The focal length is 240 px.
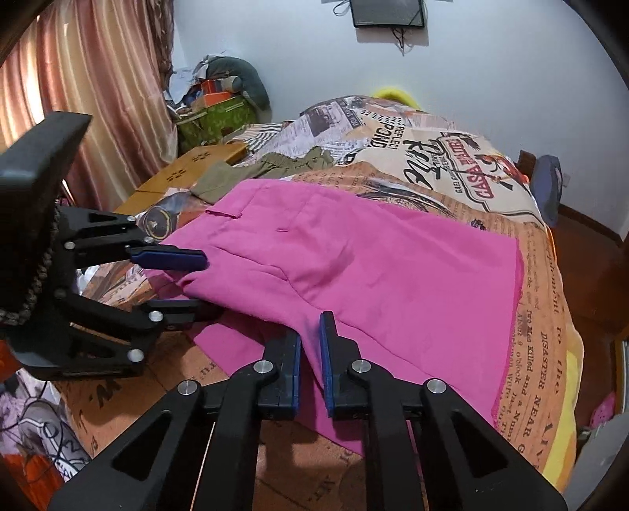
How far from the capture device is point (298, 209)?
0.228 metres

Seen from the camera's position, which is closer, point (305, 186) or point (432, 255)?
point (432, 255)

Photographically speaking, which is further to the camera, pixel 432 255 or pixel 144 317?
pixel 432 255

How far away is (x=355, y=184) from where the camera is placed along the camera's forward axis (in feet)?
1.033

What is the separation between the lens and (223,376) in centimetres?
11.8

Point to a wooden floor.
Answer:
[590,267]

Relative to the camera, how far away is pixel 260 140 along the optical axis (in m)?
0.921

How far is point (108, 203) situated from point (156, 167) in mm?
439

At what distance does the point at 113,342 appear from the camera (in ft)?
0.282

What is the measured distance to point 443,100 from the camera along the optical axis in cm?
99.3

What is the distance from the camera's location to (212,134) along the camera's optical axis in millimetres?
1349

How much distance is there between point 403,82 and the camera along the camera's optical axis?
103.3 centimetres

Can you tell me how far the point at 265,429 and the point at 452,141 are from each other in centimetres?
62.5

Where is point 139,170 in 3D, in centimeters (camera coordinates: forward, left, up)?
(130.6, 116.7, 63.2)

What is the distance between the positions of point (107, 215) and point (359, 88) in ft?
5.037

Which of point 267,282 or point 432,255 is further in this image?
point 432,255

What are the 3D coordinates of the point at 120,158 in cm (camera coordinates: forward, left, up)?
(113.2, 122.6, 67.4)

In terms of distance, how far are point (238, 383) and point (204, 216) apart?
21.1 cm
